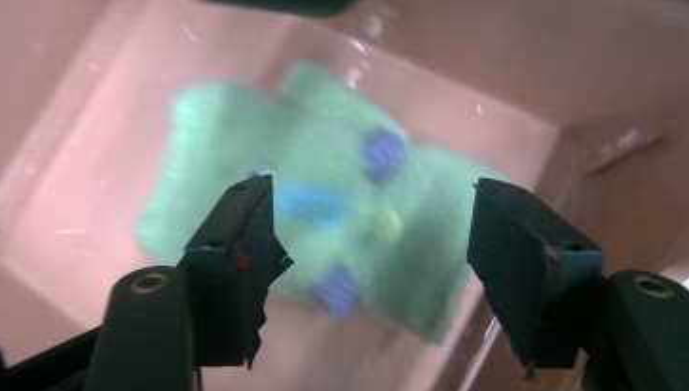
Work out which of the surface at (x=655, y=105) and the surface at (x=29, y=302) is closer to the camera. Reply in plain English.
The surface at (x=655, y=105), I think.

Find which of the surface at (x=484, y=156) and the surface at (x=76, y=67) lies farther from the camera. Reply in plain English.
Probably the surface at (x=76, y=67).

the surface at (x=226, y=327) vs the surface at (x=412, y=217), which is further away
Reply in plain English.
Looks like the surface at (x=412, y=217).

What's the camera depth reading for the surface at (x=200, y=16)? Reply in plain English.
It's roughly 20.4cm from the lens.

